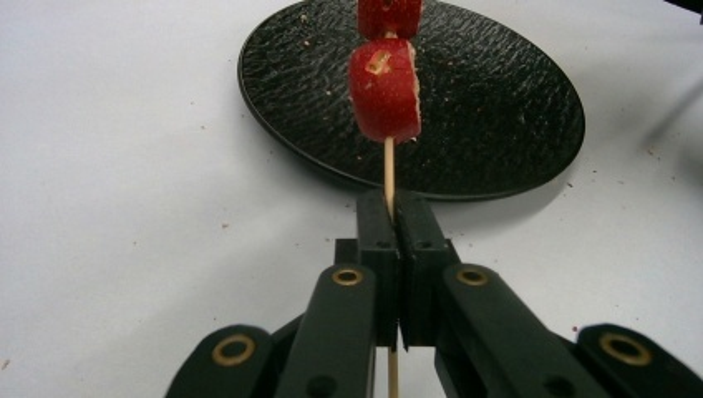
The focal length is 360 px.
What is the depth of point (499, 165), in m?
0.185
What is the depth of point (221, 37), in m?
0.262
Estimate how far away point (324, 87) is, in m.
0.219
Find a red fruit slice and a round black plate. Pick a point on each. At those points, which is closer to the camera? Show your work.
Red fruit slice: at (383, 87), depth ~ 8.4 cm
Round black plate: at (501, 136), depth ~ 20.5 cm
Comparison: 8.4 < 20.5
Answer: red fruit slice
